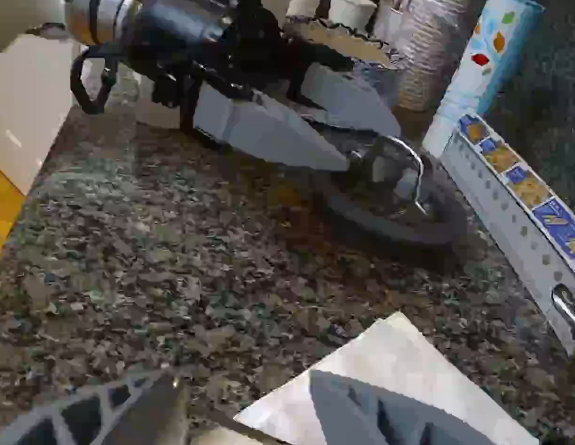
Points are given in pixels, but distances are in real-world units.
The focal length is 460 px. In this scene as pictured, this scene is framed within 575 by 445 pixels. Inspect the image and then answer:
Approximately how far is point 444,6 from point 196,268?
563 millimetres

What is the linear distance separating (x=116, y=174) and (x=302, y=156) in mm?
220

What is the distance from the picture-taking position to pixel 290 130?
230 millimetres

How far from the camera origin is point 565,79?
0.626 meters

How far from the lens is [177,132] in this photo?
0.484 metres

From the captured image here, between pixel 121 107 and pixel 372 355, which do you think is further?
pixel 121 107

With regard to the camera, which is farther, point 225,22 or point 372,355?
point 225,22

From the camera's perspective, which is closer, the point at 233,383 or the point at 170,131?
the point at 233,383

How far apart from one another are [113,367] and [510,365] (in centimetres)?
27.9

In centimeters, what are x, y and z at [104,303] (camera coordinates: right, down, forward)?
(-11.3, 5.0, 27.3)

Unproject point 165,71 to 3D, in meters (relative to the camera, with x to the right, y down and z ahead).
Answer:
(-0.063, -0.080, 0.237)

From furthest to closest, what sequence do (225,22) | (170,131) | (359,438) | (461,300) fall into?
1. (170,131)
2. (461,300)
3. (225,22)
4. (359,438)

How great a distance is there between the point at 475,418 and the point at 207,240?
0.719 feet

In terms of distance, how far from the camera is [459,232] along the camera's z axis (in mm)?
400

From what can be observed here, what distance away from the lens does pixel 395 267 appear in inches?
15.42

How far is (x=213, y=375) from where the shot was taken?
0.837ft

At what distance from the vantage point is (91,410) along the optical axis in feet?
0.308

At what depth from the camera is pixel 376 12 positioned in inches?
37.34

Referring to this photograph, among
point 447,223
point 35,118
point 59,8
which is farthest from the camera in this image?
point 35,118

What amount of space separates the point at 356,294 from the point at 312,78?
0.526ft

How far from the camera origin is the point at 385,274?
38.2 cm

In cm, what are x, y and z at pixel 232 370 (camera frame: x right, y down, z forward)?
(-3.1, 8.7, 26.2)

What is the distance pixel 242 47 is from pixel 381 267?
20.6 cm
